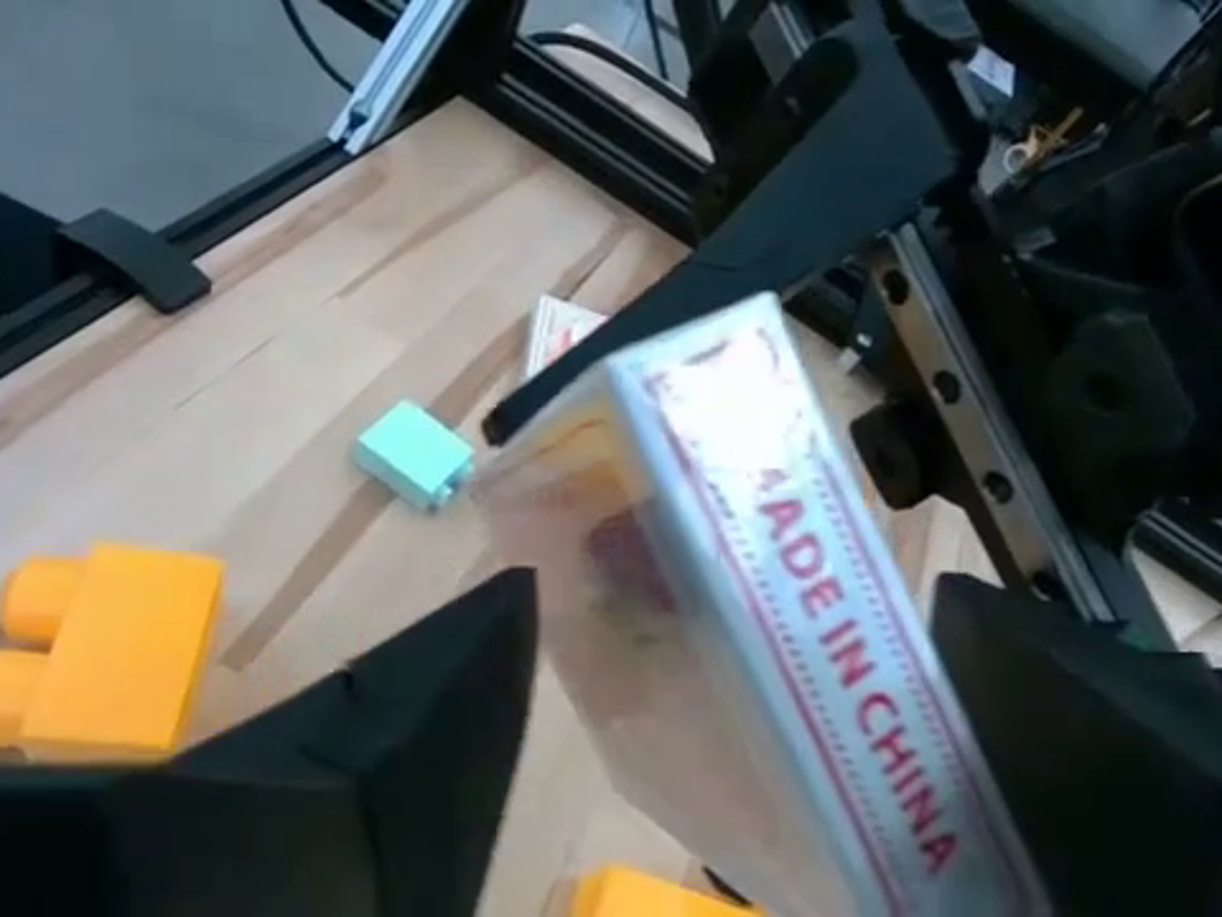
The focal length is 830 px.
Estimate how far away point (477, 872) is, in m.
0.084
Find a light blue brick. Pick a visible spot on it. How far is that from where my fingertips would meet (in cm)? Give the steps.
Where the fingertips would meet: at (739, 603), depth ~ 10.9 cm
Light blue brick: at (413, 454), depth ~ 35.1 cm
Ahead = object depth - fingertip depth = 35.1 - 10.9 = 24.2 cm
Right of the fingertips ~ -11.4 cm
Down from the fingertips ~ -2.2 cm
Straight-line distance = sqrt(ahead**2 + right**2 + down**2) = sqrt(24.2**2 + (-11.4)**2 + (-2.2)**2) = 26.8 cm
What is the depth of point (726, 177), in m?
0.160
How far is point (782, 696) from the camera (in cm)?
7.4
